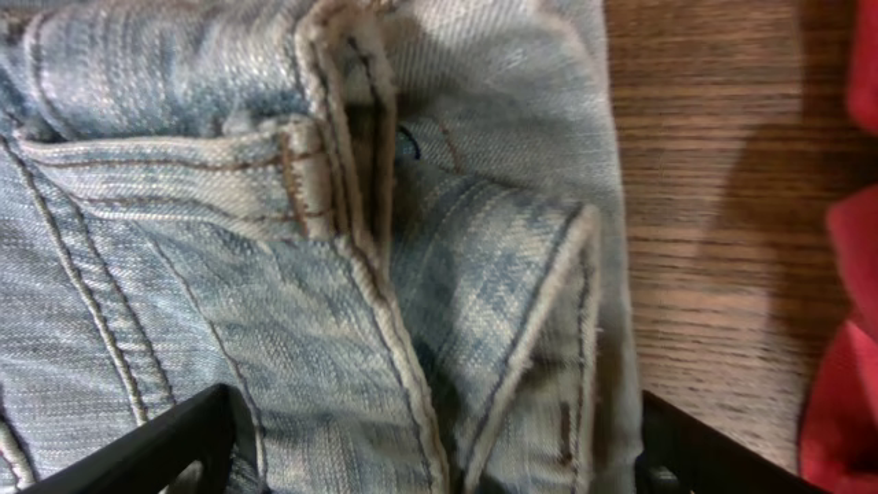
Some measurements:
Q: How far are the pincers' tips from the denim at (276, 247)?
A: Something like 49 mm.
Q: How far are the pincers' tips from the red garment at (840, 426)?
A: Something like 81 mm.
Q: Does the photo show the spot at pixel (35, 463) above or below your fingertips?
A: In the photo, the spot at pixel (35, 463) is below the fingertips.
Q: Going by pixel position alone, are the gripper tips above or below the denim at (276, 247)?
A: The gripper tips appear below the denim at (276, 247) in the image.
